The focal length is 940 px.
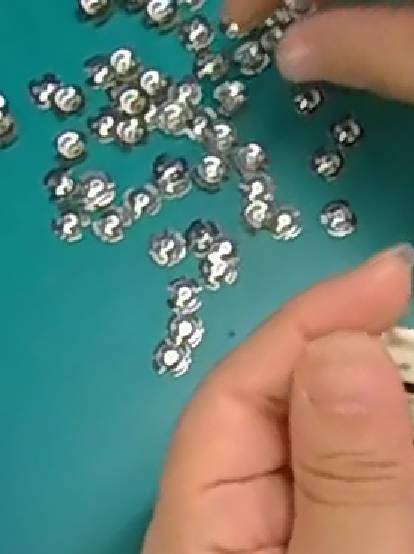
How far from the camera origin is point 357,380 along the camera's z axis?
163mm

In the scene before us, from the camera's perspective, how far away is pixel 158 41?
0.29 metres

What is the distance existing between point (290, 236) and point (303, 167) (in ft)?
0.07

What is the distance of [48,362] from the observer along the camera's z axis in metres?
0.27

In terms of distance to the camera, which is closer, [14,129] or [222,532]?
[222,532]

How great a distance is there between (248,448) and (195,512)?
0.02 meters

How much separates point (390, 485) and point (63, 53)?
18.3 centimetres

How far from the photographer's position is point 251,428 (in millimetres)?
174

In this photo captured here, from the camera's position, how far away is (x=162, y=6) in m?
0.30

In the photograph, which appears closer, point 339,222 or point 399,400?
point 399,400

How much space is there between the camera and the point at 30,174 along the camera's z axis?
28.2cm

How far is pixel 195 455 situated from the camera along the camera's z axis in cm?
17.1

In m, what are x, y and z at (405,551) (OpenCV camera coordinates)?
(0.034, 0.047, 0.157)

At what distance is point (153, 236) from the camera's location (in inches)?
10.87

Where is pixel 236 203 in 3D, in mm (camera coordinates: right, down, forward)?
(9, -21, 279)

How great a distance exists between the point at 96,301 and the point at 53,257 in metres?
0.02

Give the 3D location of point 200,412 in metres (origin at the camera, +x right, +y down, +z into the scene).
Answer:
(-0.001, 0.025, 0.174)

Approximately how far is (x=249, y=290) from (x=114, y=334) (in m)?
0.04

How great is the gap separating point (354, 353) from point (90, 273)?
0.414 ft

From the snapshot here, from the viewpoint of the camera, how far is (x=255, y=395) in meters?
0.17

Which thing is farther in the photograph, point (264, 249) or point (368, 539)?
point (264, 249)
